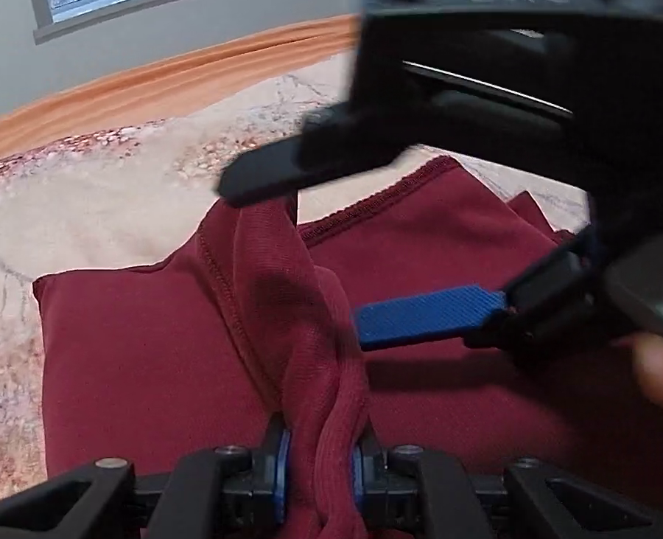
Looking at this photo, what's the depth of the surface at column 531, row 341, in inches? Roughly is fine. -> 7 inches.
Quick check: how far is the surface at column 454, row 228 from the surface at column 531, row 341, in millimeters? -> 109 millimeters.
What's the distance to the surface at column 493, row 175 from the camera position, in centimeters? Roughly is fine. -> 37 centimeters.
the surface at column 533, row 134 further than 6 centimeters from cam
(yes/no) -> Yes.
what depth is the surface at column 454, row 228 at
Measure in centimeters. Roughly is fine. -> 28 centimeters.
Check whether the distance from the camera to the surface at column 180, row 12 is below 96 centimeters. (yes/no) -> No.
